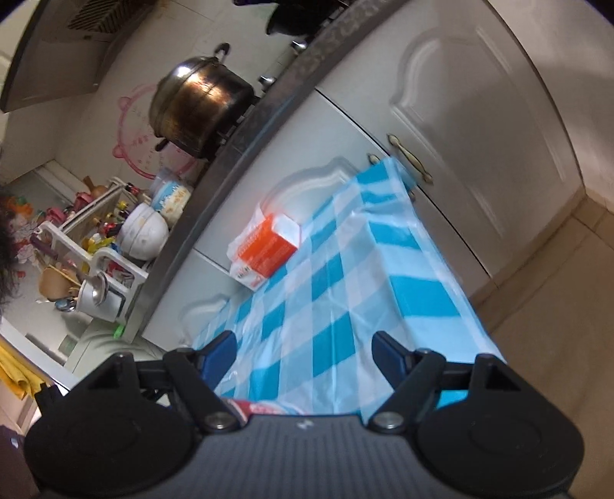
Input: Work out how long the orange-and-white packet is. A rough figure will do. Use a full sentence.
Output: A ruler laid along the orange-and-white packet would read about 15 cm.
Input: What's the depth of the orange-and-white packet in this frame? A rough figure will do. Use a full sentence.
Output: From the look of it, the orange-and-white packet is 49 cm from the camera.
